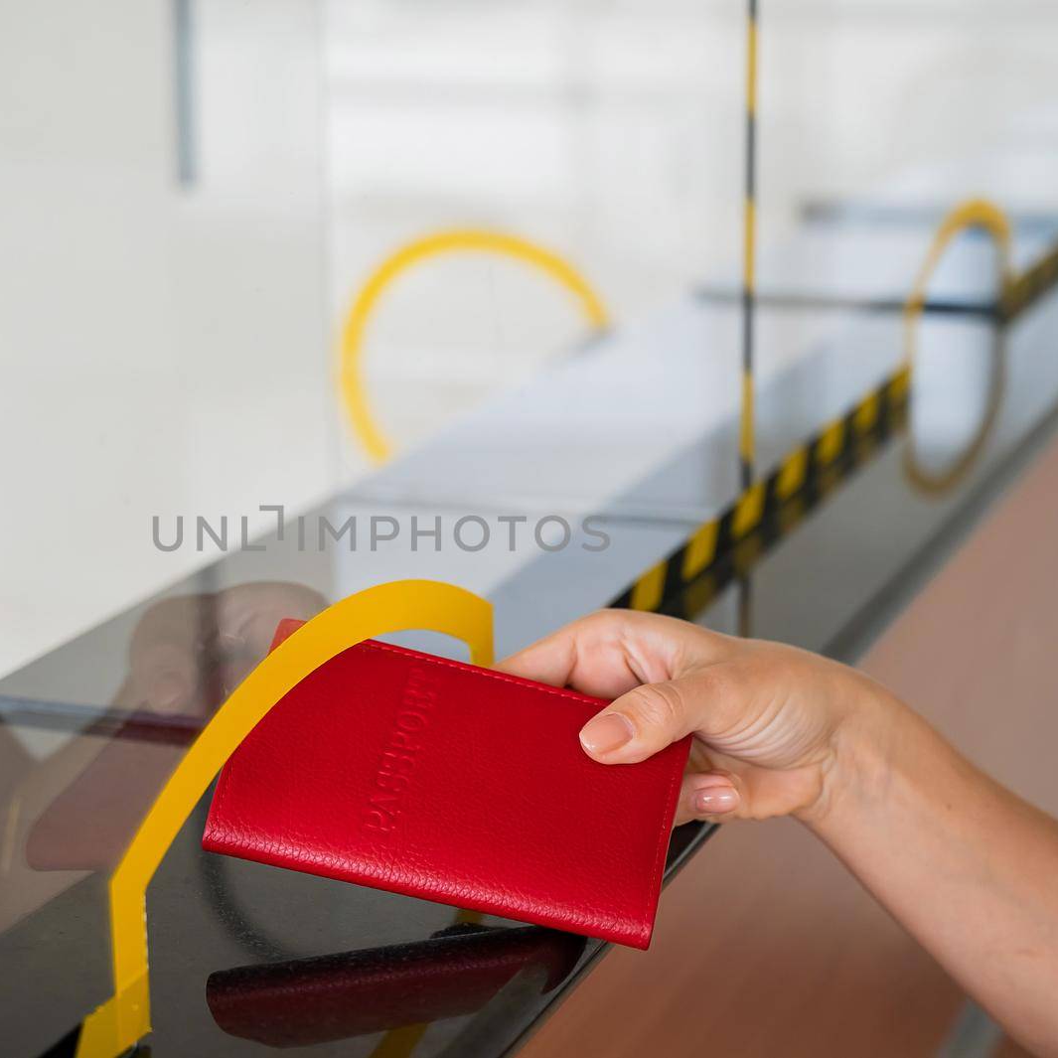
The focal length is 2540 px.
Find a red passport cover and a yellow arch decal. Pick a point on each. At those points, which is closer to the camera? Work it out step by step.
Red passport cover: at (449, 795), depth ≈ 73.7 cm
Yellow arch decal: at (997, 355), depth ≈ 143.8 cm
Compare the depths: 73.7 < 143.8
Answer: red passport cover
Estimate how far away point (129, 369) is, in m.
0.79
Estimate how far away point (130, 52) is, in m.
0.78
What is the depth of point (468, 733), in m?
0.75
